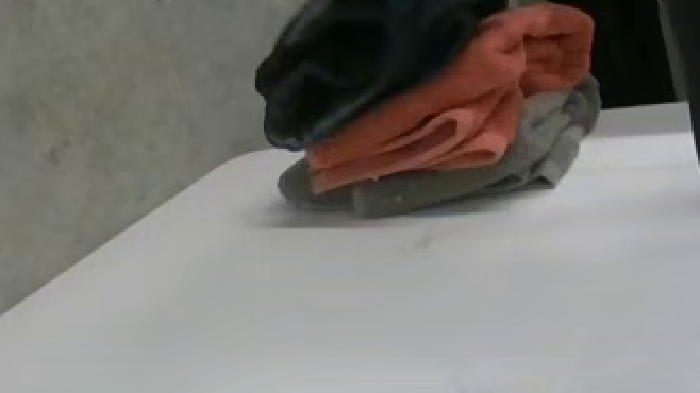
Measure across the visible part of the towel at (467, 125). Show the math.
Real size ~ 7.4 cm
Edges: (433, 78), (494, 162)
Size in the image = sqrt((494 - 433)**2 + (162 - 78)**2) = 104 px
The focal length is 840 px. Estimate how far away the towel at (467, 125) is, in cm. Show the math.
Distance = focal length * real size / size in the image = 840 * 7.4 / 104 = 59.8 cm
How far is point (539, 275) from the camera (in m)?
0.514
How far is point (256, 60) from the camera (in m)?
1.067
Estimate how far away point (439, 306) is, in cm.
51.6
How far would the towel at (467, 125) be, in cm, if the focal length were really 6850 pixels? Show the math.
Distance = focal length * real size / size in the image = 6850 * 7.4 / 104 = 487.4 cm
